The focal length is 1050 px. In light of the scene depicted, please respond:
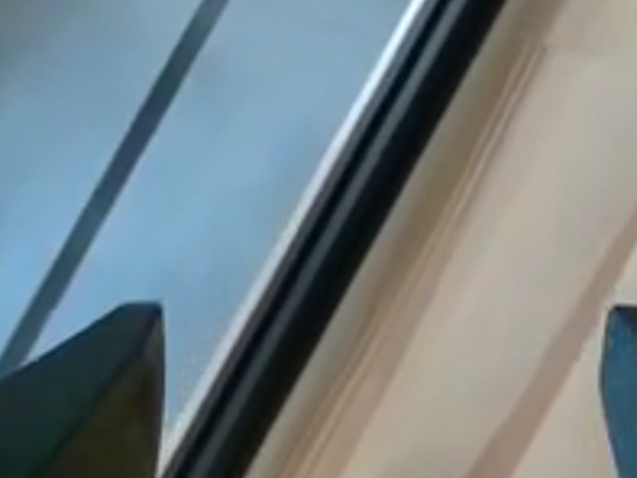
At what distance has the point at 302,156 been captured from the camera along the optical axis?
1704mm

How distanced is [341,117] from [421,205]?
1.301m

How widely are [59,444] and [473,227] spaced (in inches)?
12.26

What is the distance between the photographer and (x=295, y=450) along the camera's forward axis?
391mm

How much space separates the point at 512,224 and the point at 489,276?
0.065ft

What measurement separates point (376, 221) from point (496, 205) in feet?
0.160

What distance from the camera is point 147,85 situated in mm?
2046

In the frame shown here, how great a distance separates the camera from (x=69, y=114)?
2176mm

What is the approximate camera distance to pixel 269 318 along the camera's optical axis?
15.67 inches

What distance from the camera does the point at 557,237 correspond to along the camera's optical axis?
0.356 metres

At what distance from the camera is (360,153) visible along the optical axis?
399 millimetres

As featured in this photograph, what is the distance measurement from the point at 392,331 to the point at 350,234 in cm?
4.1

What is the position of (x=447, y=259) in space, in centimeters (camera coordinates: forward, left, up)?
(37.9, -4.6, -0.7)

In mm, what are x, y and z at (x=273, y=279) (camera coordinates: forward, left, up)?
(401, 17, -15)

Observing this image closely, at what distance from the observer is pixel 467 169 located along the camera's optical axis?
0.388 metres

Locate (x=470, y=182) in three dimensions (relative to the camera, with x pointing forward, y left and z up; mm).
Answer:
(384, -55, 21)

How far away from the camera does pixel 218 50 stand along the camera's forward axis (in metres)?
1.947
